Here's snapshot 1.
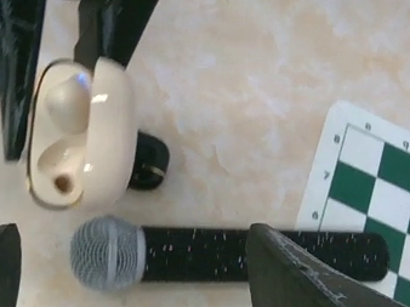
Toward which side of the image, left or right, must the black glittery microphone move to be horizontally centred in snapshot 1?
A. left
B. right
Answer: B
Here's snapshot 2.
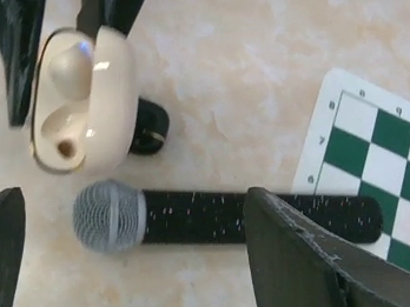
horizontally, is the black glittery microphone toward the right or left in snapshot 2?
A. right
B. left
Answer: B
